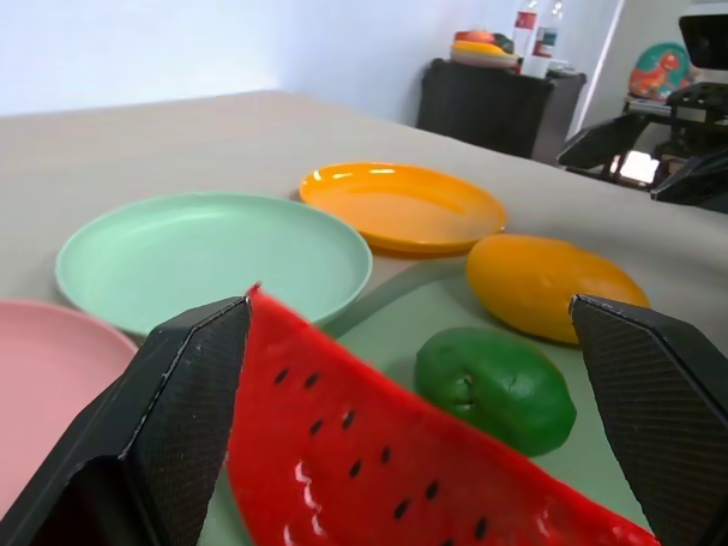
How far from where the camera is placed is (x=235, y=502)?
169 millimetres

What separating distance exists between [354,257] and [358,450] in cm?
20.6

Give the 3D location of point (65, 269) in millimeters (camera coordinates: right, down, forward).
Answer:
(-178, -2, 281)

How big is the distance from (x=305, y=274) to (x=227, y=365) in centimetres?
24.0

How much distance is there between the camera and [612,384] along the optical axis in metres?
0.09

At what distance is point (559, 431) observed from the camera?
197 millimetres

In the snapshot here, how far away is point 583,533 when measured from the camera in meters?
0.11

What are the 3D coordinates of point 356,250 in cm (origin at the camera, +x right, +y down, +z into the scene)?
(-0.5, -1.6, 34.1)

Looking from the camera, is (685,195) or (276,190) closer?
(685,195)

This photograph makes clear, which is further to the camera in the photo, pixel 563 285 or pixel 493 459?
pixel 563 285

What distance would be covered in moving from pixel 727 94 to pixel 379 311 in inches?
9.42

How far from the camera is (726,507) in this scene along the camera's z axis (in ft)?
0.20

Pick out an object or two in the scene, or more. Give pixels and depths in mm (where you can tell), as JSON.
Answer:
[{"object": "watermelon wedge", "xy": [381, 462], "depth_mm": 137}, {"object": "dark cabinet", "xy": [501, 102]}]

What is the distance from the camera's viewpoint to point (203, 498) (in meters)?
0.07

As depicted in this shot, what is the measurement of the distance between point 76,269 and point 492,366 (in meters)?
0.25

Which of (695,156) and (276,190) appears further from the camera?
(276,190)

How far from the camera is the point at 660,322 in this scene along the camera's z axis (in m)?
0.08

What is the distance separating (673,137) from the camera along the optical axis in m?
0.27
